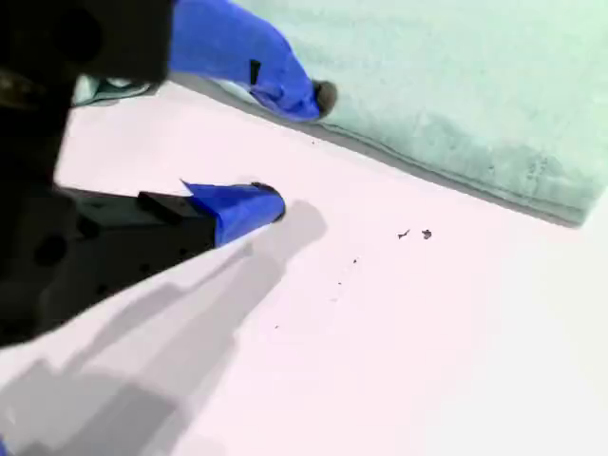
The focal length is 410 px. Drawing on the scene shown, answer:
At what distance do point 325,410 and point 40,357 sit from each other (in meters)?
0.111

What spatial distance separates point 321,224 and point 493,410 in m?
0.088

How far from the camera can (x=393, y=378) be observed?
12.5cm

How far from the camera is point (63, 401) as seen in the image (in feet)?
0.472

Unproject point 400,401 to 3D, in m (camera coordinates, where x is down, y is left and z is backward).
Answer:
(0.058, -0.022, -0.121)

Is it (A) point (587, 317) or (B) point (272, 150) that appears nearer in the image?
(A) point (587, 317)

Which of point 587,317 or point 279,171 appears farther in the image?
point 279,171

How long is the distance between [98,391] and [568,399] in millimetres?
147

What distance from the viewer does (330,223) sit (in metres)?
0.163

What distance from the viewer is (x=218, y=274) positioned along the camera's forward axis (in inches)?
6.30

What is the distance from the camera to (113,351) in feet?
0.496

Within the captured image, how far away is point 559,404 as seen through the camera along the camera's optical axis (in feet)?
0.370

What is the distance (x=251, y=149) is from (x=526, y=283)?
0.439ft

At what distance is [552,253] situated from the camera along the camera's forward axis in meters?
0.138

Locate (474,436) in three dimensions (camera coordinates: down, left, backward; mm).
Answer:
(64, -40, -112)

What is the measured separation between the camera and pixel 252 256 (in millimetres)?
163

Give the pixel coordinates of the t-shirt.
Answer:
(455,66)
